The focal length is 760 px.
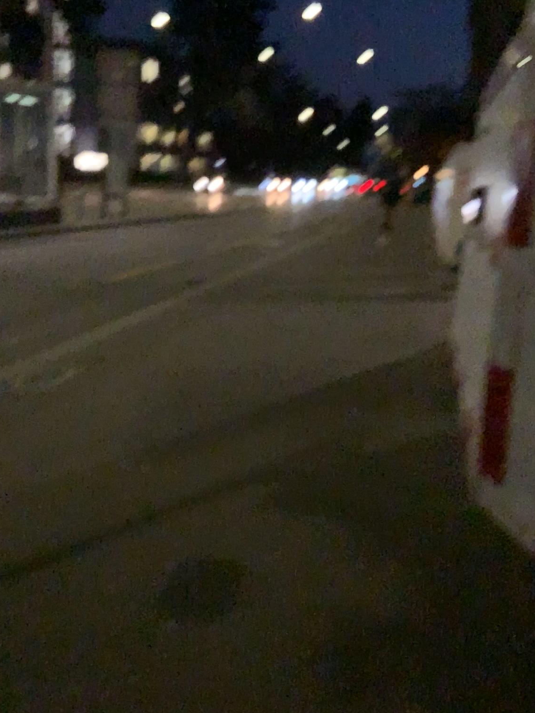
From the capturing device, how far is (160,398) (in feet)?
15.4

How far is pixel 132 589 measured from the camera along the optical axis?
8.28ft

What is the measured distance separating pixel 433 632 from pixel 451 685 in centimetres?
25

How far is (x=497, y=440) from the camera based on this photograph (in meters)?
3.32

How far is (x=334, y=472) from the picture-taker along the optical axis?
3635mm

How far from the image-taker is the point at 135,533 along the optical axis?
9.58ft

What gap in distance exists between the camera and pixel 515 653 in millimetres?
2282

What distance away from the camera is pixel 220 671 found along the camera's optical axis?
2.15 m

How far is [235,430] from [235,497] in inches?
34.8

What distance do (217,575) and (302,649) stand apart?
0.48 m

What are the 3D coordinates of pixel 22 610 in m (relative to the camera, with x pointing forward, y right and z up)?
(2.38, -0.75, -0.78)

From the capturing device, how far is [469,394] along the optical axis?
440 centimetres

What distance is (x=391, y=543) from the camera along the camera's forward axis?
296 cm

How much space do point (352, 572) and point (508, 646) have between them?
1.95 feet

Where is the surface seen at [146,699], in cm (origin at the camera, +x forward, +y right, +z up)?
(202, -31, -89)

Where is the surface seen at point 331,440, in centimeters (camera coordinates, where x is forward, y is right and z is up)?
(406, 34, -45)
